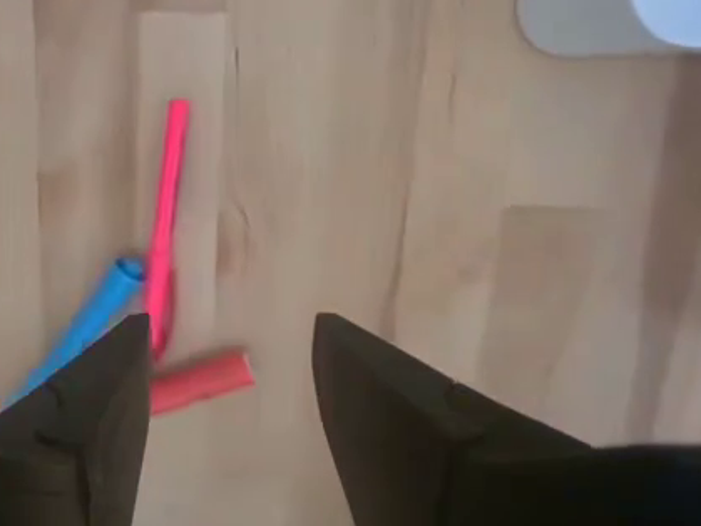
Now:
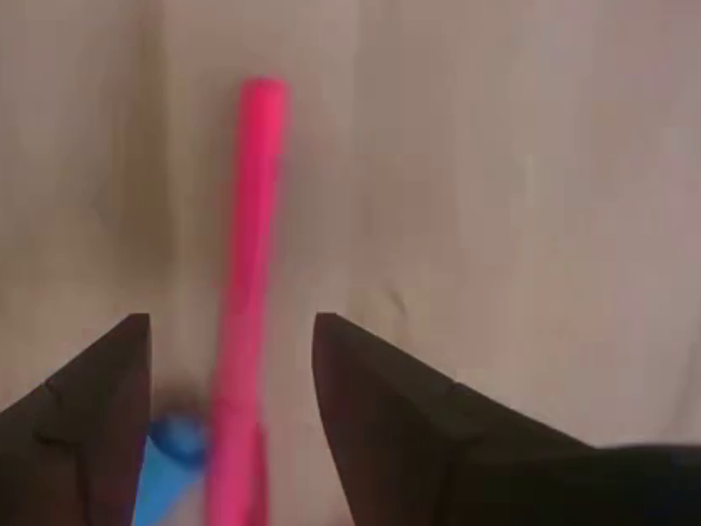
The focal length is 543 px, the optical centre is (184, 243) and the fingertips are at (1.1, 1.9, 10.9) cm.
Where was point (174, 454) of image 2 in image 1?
[127, 272]
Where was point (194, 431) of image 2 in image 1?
[138, 265]
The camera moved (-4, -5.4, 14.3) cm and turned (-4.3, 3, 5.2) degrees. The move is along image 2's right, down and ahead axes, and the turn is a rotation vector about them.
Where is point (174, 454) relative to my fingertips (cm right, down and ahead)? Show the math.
Same point in image 1: (127, 272)
Lens distortion: small
Corrected for the turn = (127, 272) rotated by (4.3, -3, -5.2) degrees = (99, 238)
Parallax in y = 238 − 454 = -216 px
Pixels from centre = 238 − 243 = -5 px
Depth = (focal length × move down − pixels from centre × move ahead) ÷ parallax = (543 × (-5.4) − (-5) × 14.3) ÷ (-216) = (-2932.2 − (-71.5)) ÷ (-216) = -2860.7 ÷ (-216) = 13.2 cm
Right of the camera = (x − centre x) × depth ÷ focal length = (174 − 184) × 13.2 ÷ 543 = -0.2 cm
Down from the camera = (y − centre y) × depth ÷ focal length = (454 − 243) × 13.2 ÷ 543 = 5.1 cm
From the fingertips = (right, down, depth) − fingertips = (-0.2, 5.1, 13.2) − (1.1, 1.9, 10.9) = (-1.3, 3.2, 2.3) cm
Is that point where the fingertips would close? no
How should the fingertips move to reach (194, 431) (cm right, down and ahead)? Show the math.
Same point in image 1: (138, 265)
Lens distortion: small
Corrected for the turn = (138, 265) rotated by (4.3, -3, -5.2) degrees = (110, 230)
Parallax in y = 230 − 431 = -201 px
Pixels from centre = 230 − 243 = -13 px
Depth = (focal length × move down − pixels from centre × move ahead) ÷ parallax = (543 × (-5.4) − (-13) × 14.3) ÷ (-201) = (-2932.2 − (-185.9)) ÷ (-201) = -2746.3 ÷ (-201) = 13.7 cm
Right of the camera = (x − centre x) × depth ÷ focal length = (194 − 184) × 13.7 ÷ 543 = 0.3 cm
Down from the camera = (y − centre y) × depth ÷ focal length = (431 − 243) × 13.7 ÷ 543 = 4.7 cm
From the fingertips = (right, down, depth) − fingertips = (0.3, 4.7, 13.7) − (1.1, 1.9, 10.9) = (-0.8, 2.8, 2.8) cm
Is that point where the fingertips would close? no
